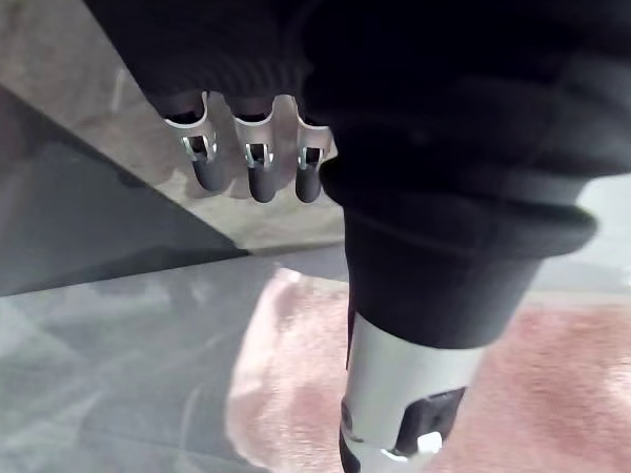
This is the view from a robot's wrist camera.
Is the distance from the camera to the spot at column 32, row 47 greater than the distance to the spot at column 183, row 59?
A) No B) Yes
B) Yes
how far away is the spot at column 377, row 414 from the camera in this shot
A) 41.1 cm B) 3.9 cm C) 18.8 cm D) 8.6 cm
D) 8.6 cm
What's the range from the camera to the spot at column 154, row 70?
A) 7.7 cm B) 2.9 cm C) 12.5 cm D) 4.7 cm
A) 7.7 cm
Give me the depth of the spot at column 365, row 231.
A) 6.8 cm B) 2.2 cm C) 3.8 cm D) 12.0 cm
A) 6.8 cm
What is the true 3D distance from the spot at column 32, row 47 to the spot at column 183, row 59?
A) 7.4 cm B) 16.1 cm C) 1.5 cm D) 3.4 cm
A) 7.4 cm
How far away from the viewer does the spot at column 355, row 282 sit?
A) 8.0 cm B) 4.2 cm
A) 8.0 cm
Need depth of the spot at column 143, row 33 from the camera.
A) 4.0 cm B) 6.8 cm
B) 6.8 cm
